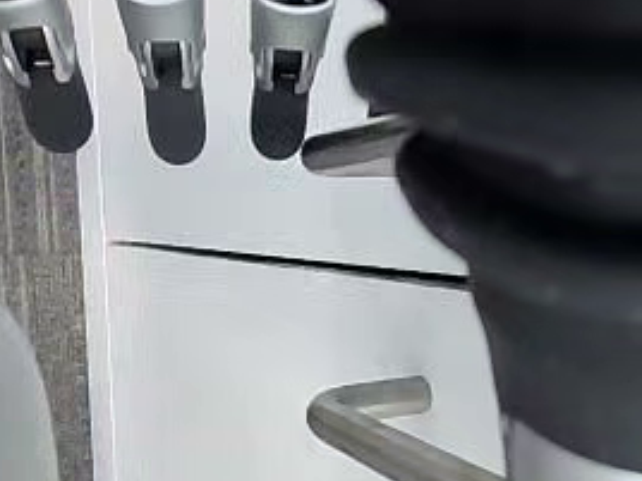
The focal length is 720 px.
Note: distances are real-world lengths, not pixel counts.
Measured point to point, the spot at (x=458, y=61) and the spot at (x=542, y=422) are 1.3 inches apart.
In terms of distance to the camera, between the spot at (x=101, y=293) and the spot at (x=542, y=422) the larger belongs to the spot at (x=101, y=293).
From the look of it, the spot at (x=106, y=441) is 25.3 inches from the camera.
The estimated distance from the spot at (x=106, y=441) to the spot at (x=101, y=293) is 5.2 inches.
From the camera's viewpoint, the closer of the spot at (x=458, y=61) and the spot at (x=171, y=247) is the spot at (x=458, y=61).
The range from the camera to the spot at (x=281, y=56) is 6.6 inches.
